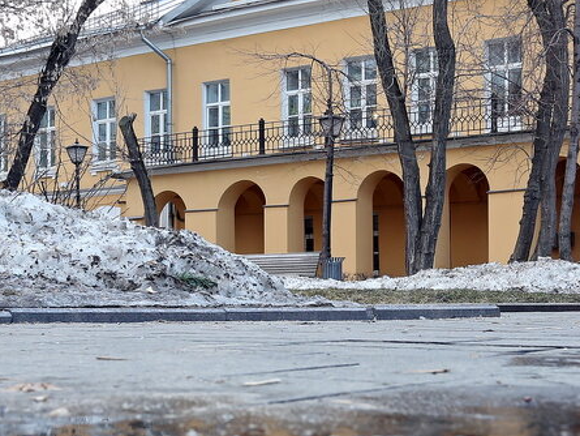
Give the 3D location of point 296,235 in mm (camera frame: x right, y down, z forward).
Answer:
(164, 478, 30256)

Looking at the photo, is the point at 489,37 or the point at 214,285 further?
the point at 489,37

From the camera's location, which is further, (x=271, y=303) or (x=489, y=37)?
(x=489, y=37)

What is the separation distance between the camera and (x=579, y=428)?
2166 mm

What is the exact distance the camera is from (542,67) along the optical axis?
23.3 meters

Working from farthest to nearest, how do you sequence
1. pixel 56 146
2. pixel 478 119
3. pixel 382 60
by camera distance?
pixel 56 146
pixel 478 119
pixel 382 60

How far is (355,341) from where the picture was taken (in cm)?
557

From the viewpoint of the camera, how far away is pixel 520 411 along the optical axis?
2.44 m

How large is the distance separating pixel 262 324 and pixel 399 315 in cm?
196

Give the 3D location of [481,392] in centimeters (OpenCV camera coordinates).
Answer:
(48, 44, 288)

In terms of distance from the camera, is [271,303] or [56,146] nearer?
[271,303]

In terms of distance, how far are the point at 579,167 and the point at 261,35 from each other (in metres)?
10.2

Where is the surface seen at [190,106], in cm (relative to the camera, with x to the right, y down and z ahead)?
(-288, -320, 3348)

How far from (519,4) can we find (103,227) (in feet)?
47.5

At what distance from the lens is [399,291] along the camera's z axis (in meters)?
15.4

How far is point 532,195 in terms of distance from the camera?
1939 centimetres

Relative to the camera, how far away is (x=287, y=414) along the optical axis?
2.41 m

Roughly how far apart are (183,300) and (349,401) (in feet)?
25.1

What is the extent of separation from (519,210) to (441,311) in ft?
56.2

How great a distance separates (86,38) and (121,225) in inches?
420

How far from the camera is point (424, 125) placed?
91.8 ft

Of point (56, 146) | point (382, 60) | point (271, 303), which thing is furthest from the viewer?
point (56, 146)

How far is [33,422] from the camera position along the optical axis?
2283 millimetres
